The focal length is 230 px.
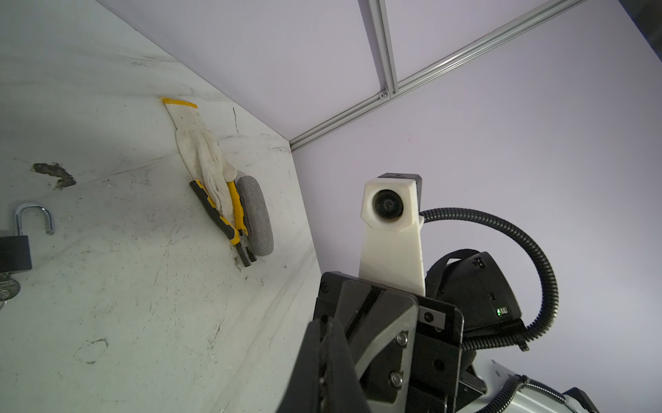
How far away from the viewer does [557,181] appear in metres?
0.598

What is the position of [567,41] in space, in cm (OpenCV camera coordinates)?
(63.5, -39.8, 61.0)

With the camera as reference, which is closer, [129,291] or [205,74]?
[129,291]

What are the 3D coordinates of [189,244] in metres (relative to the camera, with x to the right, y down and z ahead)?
(-0.204, 0.058, 0.350)

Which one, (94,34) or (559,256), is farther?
(559,256)

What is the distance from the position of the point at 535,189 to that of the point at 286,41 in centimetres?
71.4

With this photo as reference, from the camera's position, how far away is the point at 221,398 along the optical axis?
12.52 inches

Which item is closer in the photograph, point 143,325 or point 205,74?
point 143,325

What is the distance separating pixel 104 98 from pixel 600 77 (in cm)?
103.1

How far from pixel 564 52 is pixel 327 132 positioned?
674 mm

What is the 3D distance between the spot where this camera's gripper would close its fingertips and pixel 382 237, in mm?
85

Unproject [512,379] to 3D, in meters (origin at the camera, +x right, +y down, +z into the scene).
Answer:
(0.212, 0.186, 0.263)

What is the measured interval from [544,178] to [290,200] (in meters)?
0.687

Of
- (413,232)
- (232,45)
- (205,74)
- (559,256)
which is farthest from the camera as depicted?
(559,256)

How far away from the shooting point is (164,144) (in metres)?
0.366

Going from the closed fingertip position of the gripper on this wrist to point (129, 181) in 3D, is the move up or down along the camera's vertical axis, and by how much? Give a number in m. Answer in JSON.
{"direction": "up", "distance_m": 0.077}

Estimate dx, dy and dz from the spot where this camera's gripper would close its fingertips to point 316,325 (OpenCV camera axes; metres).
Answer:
(-0.003, -0.008, -0.007)

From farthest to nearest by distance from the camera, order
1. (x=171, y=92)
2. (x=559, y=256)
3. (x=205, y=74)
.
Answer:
1. (x=559, y=256)
2. (x=205, y=74)
3. (x=171, y=92)

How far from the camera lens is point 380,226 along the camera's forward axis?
0.162 meters

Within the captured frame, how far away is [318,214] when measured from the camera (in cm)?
83.4

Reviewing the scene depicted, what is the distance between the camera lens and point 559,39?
61.6 cm

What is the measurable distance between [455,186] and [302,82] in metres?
0.517

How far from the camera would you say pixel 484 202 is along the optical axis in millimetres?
654

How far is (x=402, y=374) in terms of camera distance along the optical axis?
132mm

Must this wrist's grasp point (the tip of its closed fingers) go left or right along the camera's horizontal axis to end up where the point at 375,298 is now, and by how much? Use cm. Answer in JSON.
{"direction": "right", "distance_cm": 3.4}

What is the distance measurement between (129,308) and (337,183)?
64.0cm

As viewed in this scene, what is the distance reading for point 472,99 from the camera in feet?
2.238
